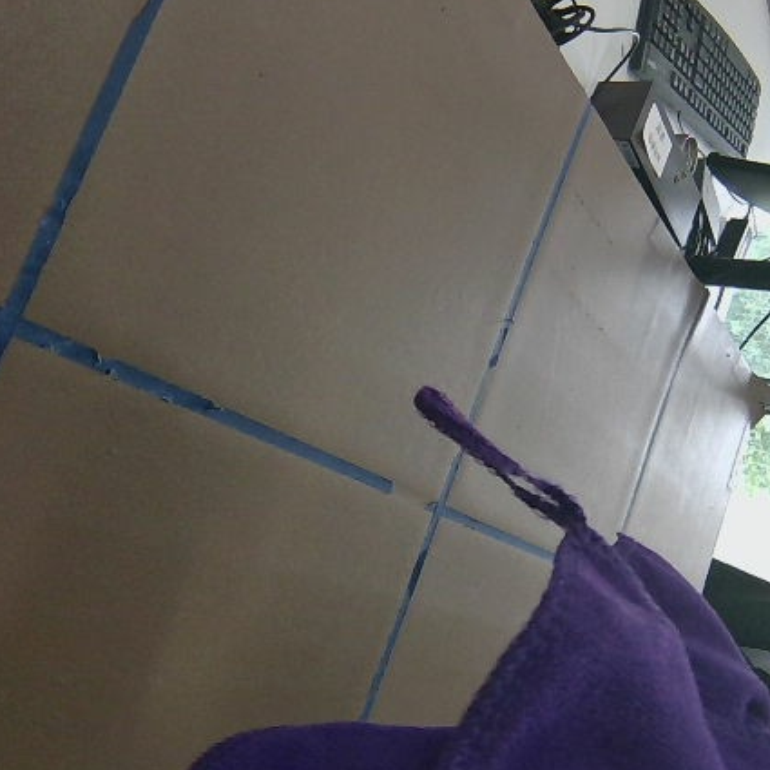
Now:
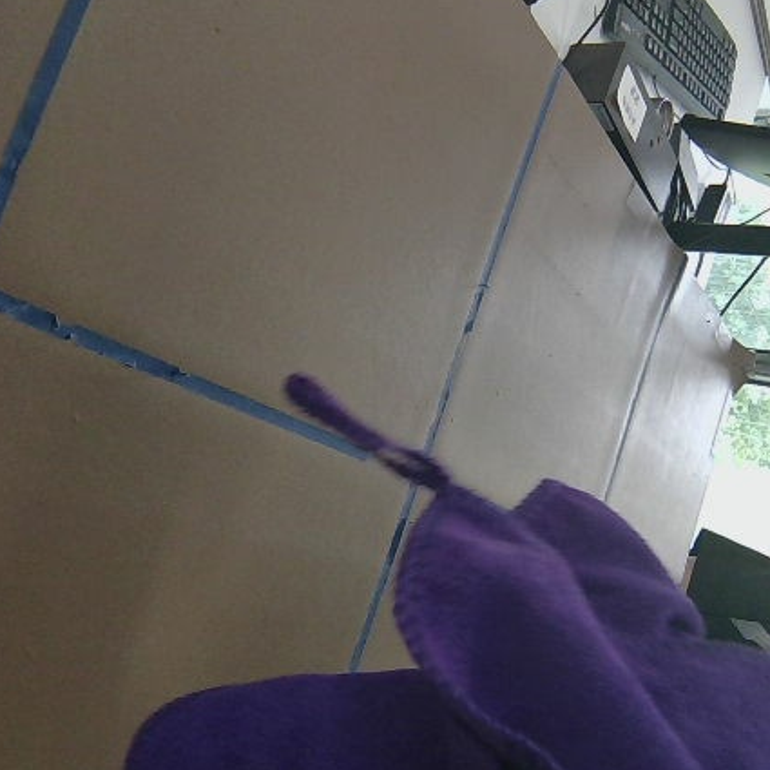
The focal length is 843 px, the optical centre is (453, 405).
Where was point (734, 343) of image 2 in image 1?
[752, 375]
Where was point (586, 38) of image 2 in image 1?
[613, 77]
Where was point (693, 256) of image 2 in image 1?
[713, 290]
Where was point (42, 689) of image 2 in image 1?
[69, 717]
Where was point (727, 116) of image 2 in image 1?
[750, 152]
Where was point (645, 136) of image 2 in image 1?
[670, 172]
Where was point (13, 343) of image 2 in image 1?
[56, 377]
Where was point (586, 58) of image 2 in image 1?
[613, 96]
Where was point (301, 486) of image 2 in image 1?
[326, 518]
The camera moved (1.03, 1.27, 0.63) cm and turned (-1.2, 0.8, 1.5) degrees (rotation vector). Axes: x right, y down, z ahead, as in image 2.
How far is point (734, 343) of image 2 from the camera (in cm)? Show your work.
In image 1: (752, 375)
Lens distortion: small
With the camera's turn undone = (752, 375) rotated by (1.2, -0.8, -1.5) degrees = (738, 350)
Shift in y = 350 − 343 = 7 px, too small to triangulate
Depth by eye ≈ 138.4 cm
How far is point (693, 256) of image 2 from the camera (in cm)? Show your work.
In image 1: (713, 290)
Lens distortion: small
With the camera's turn undone = (713, 290) rotated by (1.2, -0.8, -1.5) degrees = (698, 266)
Shift in y = 266 − 256 = 10 px
Pixels from centre = 266 − 405 = -139 px
Depth = (focal length × move down − pixels from centre × move ahead) ÷ shift = (843 × 1.27 − (-139) × 0.63) ÷ 10 = (1070.61 − (-87.57)) ÷ 10 = 1158.18 ÷ 10 = 115.8 cm
